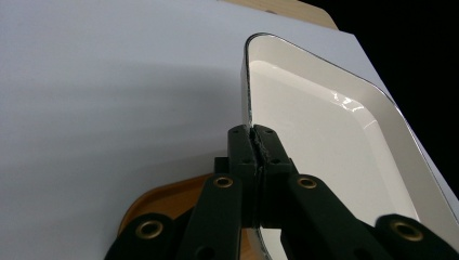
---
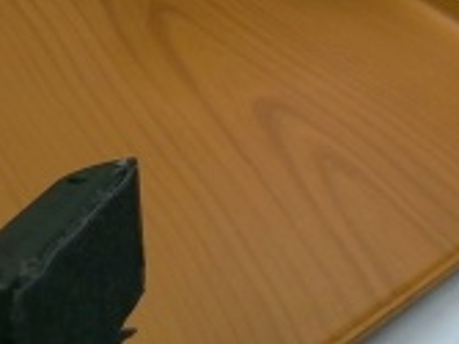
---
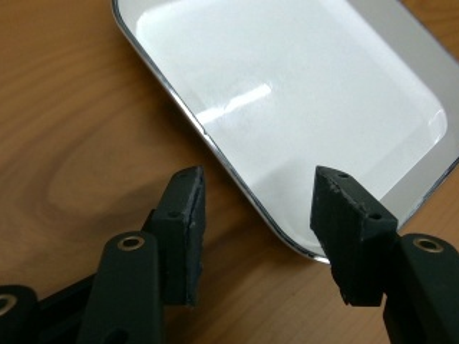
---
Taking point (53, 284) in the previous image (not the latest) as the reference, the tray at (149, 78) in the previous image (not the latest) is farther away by 20.5 centimeters.
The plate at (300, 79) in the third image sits 16.6 centimeters from the camera.
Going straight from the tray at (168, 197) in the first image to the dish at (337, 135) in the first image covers 15.4 centimeters.
